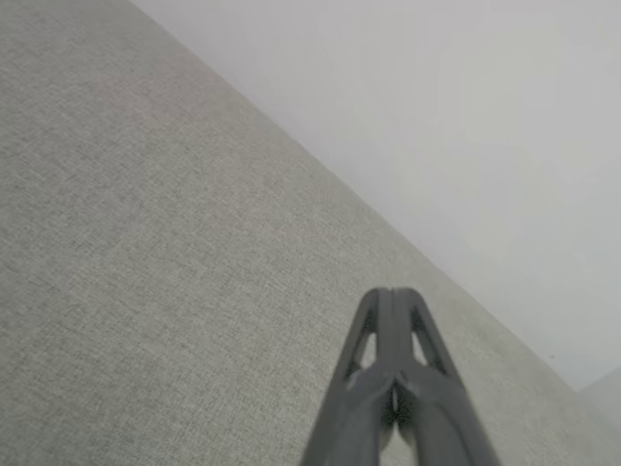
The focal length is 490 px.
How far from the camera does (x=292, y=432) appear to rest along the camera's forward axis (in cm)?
22.3

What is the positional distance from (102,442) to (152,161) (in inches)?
5.87

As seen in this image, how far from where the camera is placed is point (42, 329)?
191mm

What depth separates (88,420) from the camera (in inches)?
7.17

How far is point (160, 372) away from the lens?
207 millimetres

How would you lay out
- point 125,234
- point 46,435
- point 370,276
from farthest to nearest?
point 370,276, point 125,234, point 46,435

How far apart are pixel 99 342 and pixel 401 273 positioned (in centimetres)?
22.7

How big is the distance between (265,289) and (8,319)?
0.113 meters

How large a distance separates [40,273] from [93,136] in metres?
0.090

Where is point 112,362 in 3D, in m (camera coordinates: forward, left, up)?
(0.199, 0.074, -0.049)

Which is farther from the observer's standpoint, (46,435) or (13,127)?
(13,127)

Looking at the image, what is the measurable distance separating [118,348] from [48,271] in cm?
4.0

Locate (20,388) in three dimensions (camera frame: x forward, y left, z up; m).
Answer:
(0.176, 0.095, -0.052)

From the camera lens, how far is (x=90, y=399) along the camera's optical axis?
18.7 centimetres

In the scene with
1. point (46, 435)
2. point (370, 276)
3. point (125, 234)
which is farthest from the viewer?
point (370, 276)

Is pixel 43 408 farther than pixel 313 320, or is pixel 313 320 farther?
pixel 313 320

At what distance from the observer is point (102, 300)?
211mm

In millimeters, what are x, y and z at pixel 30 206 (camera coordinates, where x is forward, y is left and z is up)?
(220, 114, 11)

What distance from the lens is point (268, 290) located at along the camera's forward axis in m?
0.268

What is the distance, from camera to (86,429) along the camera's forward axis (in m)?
0.180

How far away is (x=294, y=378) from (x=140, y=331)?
0.243 ft

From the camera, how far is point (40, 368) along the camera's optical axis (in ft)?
0.600

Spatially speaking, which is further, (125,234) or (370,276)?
(370,276)
